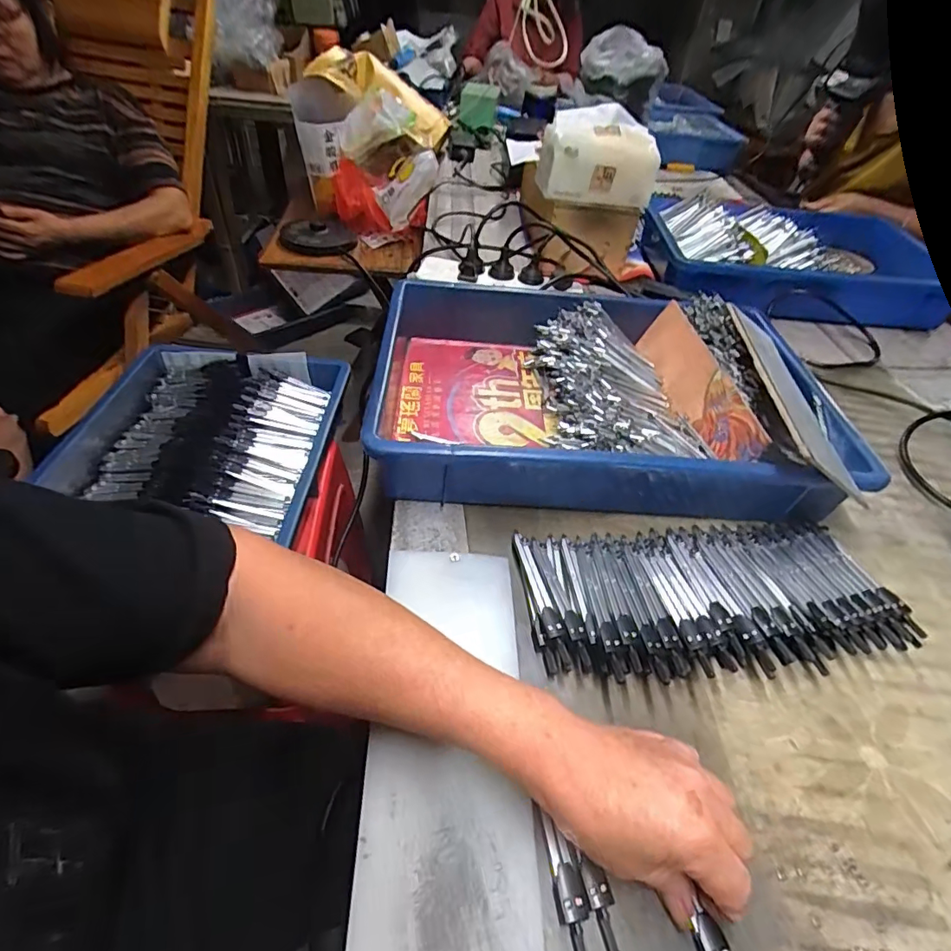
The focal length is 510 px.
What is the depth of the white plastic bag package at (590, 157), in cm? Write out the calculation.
Edges: (537, 161), (661, 161)
True span ≈ 16.7 cm
Apparent span = 661 - 537 = 124 px
Depth = focal length × true span / apparent span = 510 × 16.7 / 124 = 68.7 cm
